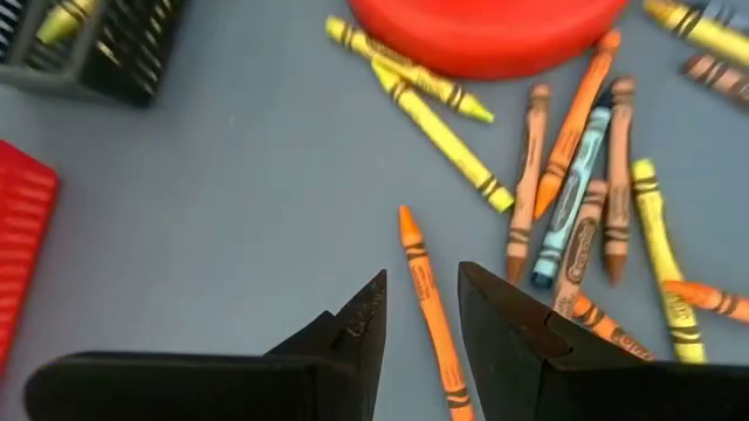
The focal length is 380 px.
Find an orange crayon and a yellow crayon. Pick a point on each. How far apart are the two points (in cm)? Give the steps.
Orange crayon: pixel (563, 152), depth ≈ 16.2 cm
Yellow crayon: pixel (451, 145), depth ≈ 16.6 cm
Gap in the image plane ≈ 4.8 cm
Depth gap = 16.6 − 16.2 = 0.4 cm
Distance = √(gap in the image plane² + depth gap²) = √(4.8² + 0.4²) = 4.8 cm
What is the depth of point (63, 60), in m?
0.20
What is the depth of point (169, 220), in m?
0.18
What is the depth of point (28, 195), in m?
0.17
